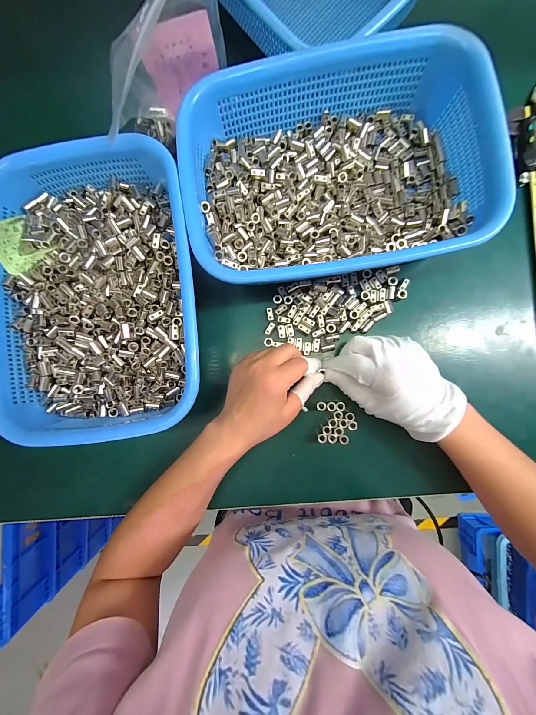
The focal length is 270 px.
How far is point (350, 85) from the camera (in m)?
0.23
